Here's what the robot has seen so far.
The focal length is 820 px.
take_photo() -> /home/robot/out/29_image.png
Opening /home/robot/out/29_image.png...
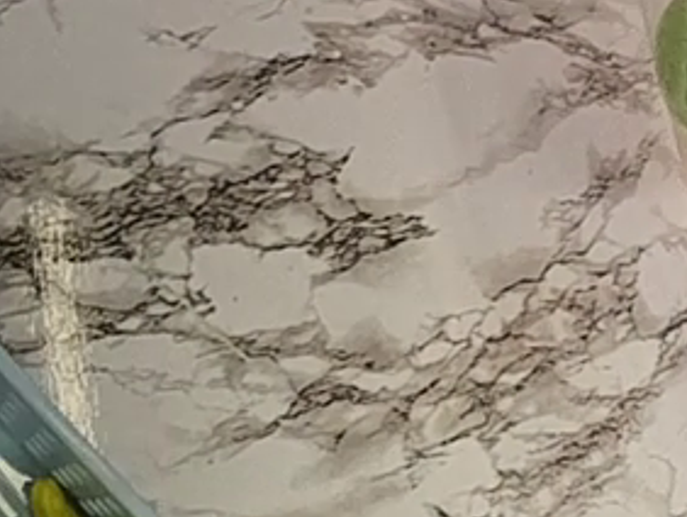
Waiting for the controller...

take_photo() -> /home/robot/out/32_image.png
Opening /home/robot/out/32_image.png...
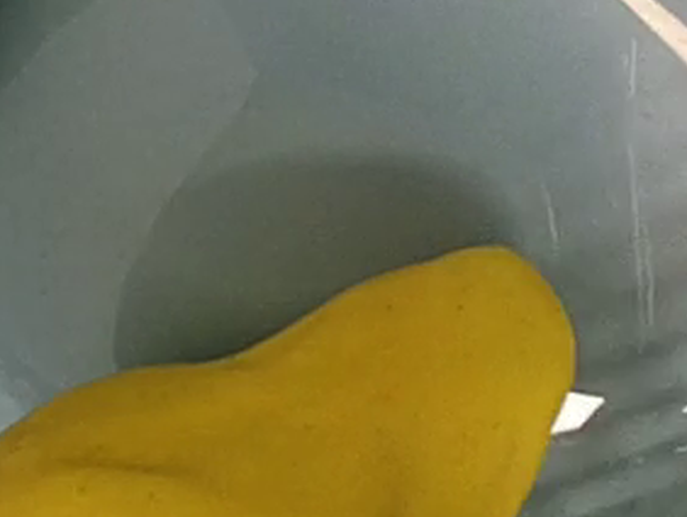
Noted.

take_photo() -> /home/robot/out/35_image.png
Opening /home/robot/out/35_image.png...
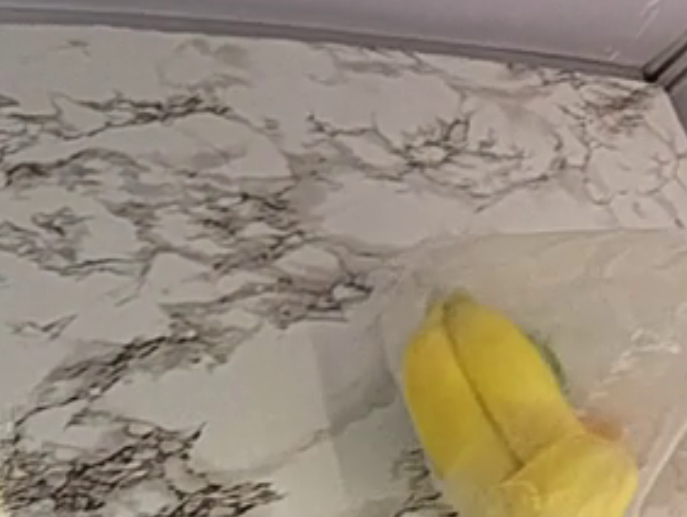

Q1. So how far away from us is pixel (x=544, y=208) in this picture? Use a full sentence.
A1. The estimated depth of pixel (x=544, y=208) from the camera is 646 mm.

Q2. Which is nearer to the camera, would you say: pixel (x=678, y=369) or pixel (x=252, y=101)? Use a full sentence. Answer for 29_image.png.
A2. Between pixel (x=252, y=101) and pixel (x=678, y=369), the nearer to the camera turns out to be pixel (x=252, y=101).

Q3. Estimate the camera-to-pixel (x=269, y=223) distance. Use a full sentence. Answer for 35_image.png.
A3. Measured from the camera, pixel (x=269, y=223) is 511 mm away.

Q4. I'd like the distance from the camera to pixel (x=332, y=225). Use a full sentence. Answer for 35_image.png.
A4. The camera sees pixel (x=332, y=225) at a depth of 534 mm.

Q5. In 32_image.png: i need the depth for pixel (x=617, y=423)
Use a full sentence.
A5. The distance from the camera to pixel (x=617, y=423) is 119 mm.

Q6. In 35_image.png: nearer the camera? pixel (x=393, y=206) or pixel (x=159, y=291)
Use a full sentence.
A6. Comparing how far pixel (x=393, y=206) and pixel (x=159, y=291) are from the camera, the nearer is pixel (x=159, y=291).

